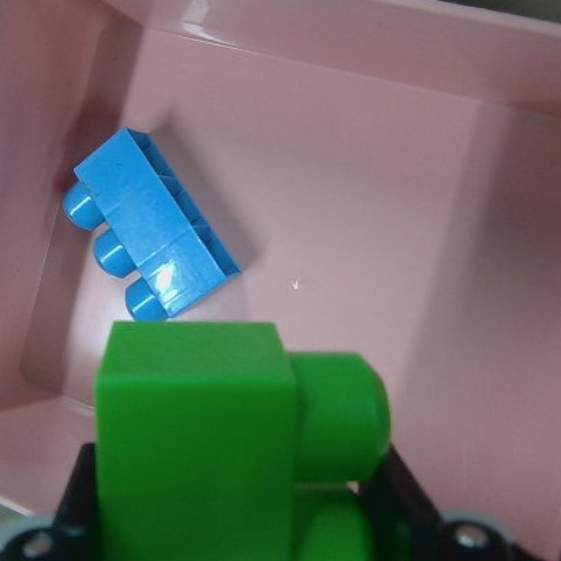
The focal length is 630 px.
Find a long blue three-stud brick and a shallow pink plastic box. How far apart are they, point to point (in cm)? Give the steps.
Long blue three-stud brick: at (160, 236), depth ≈ 32.0 cm
Shallow pink plastic box: at (401, 161), depth ≈ 31.8 cm
Gap across the image ≈ 12.7 cm
Depth gap = 32.0 - 31.8 = 0.2 cm
Total distance = sqrt(gap across the image^2 + depth gap^2) = sqrt(12.7^2 + 0.2^2) = 12.7 cm
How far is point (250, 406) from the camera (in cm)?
12.7
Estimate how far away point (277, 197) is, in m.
0.34
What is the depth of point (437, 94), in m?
0.31
